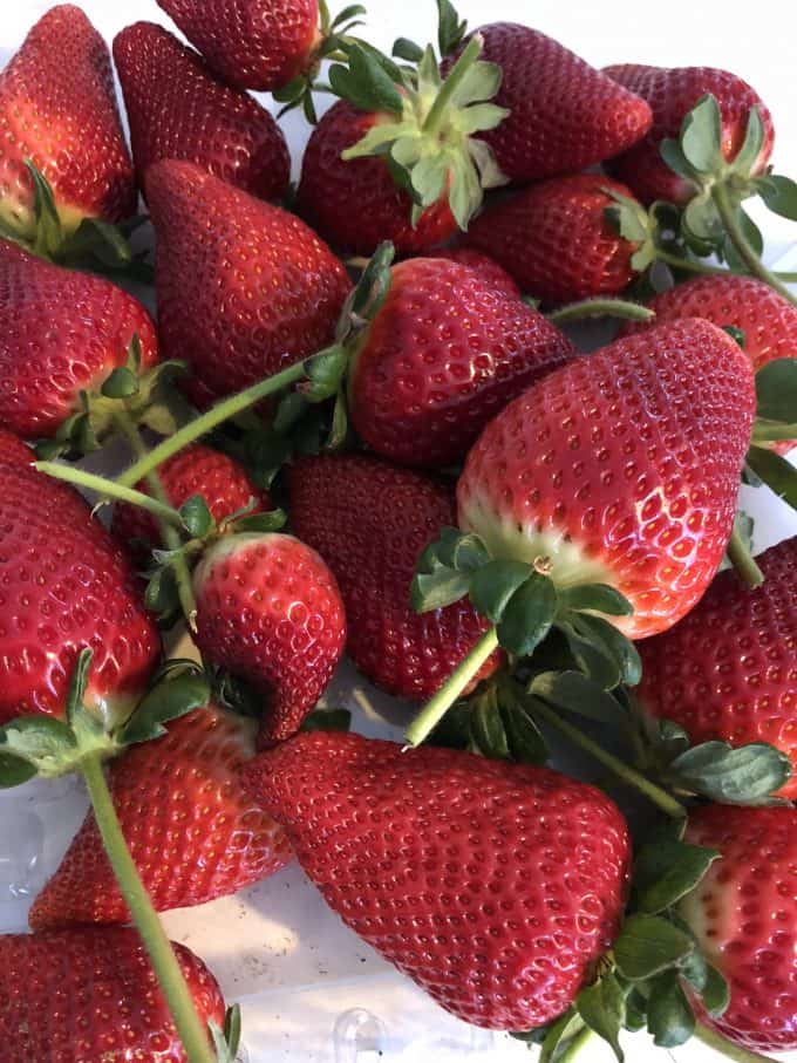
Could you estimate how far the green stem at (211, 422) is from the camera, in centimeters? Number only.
21.2
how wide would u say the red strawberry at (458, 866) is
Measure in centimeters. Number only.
3.0
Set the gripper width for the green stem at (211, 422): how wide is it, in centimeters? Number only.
0.2
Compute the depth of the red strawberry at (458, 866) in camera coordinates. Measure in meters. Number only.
0.193
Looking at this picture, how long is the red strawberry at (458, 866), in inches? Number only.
2.0
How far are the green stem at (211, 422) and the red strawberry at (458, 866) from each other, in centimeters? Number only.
6.9
